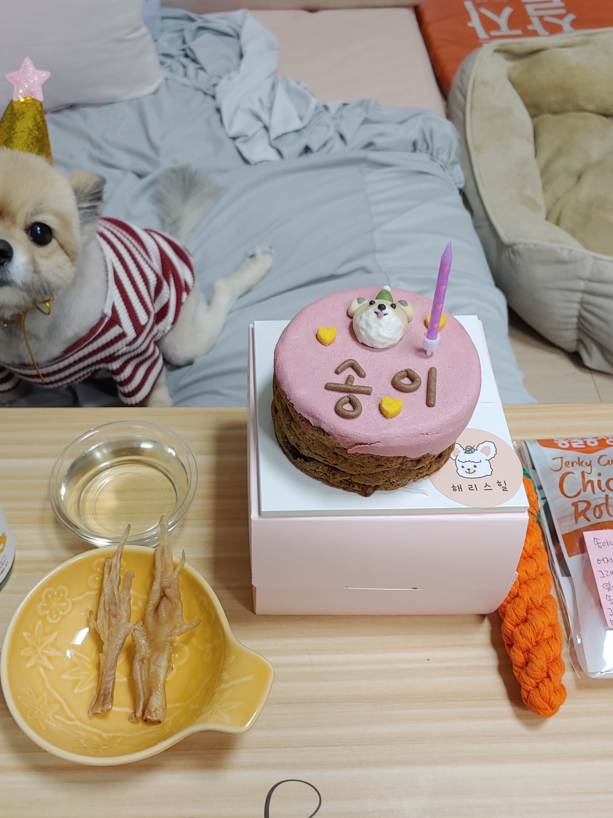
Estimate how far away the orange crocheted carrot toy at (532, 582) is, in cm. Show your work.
Edge pixels: (524, 474), (562, 702)
Actual size ≈ 15.4 cm
Size in pixels = √((562 - 524)² + (702 - 474)²) = 231 px
Focal length ≈ 790 px
Depth = focal length · actual size / size in pixels = 790 · 15.4 / 231 = 52.7 cm
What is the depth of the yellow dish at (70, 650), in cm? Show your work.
Edge pixels: (0, 668), (273, 669)
Actual size ≈ 16.4 cm
Size in pixels = √((273 - 0)² + (669 - 668)²) = 273 px
Depth = focal length · actual size / size in pixels = 790 · 16.4 / 273 = 47.5 cm
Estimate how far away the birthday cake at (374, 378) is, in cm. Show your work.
Edge pixels: (273, 390), (480, 390)
Actual size ≈ 11.5 cm
Size in pixels = 480 - 273 = 207 px
Depth = focal length · actual size / size in pixels = 790 · 11.5 / 207 = 43.9 cm
